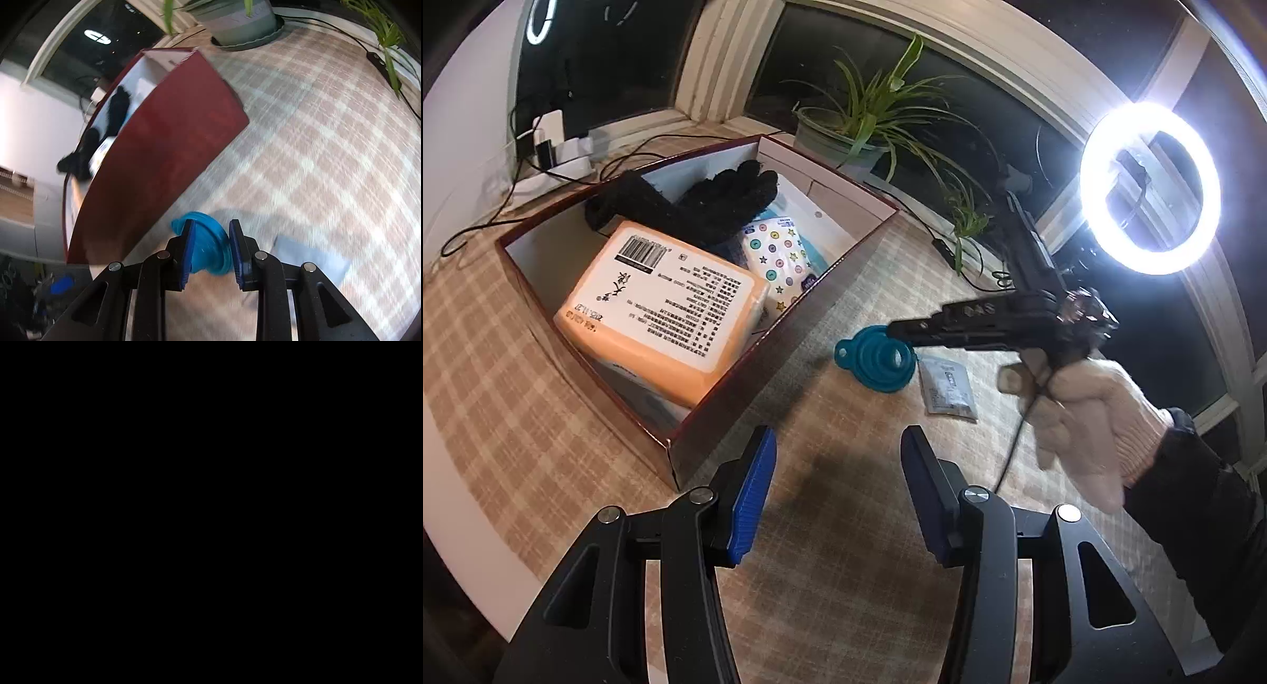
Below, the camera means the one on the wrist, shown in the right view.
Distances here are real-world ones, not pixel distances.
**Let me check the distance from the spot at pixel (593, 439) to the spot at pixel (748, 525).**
6.8in

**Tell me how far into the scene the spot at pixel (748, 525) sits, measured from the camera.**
3.1in

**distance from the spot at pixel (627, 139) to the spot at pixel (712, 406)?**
21.6in

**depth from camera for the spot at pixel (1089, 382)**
6.9in

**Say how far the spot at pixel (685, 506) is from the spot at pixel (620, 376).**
4.6in

